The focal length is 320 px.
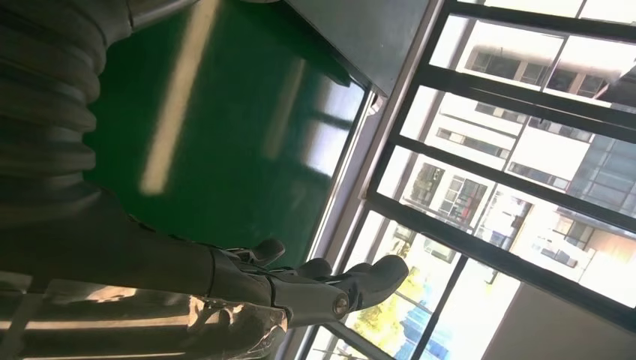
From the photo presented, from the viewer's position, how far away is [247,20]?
1.095ft

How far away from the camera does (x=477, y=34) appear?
2.526m

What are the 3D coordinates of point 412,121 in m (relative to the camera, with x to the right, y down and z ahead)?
(0.777, -0.517, 2.636)

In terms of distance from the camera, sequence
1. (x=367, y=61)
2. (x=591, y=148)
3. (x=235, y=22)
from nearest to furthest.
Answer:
(x=235, y=22) → (x=367, y=61) → (x=591, y=148)

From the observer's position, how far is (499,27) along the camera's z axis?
245.5cm

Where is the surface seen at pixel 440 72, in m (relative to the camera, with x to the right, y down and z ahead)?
(0.976, -0.884, 2.536)

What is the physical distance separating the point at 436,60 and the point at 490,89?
0.483 meters

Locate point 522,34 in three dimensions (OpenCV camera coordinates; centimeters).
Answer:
(152.6, -111.1, 237.4)

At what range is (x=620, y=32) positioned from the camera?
2102 millimetres

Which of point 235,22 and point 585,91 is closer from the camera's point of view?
point 235,22

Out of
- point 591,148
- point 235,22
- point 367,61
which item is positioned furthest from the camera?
point 591,148

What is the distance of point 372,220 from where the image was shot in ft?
8.662

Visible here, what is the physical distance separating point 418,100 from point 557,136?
995mm

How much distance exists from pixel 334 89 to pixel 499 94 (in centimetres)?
231.7

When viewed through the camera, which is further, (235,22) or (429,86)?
(429,86)

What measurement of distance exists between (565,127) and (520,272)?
3.410ft

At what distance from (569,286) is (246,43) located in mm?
2463

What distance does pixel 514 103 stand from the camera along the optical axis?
2.337m

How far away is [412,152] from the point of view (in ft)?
8.559

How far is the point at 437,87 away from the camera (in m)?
2.561

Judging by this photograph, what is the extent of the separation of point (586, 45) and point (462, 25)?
843 mm

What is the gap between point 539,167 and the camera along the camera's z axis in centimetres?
222.7

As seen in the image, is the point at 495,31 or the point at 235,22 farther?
the point at 495,31
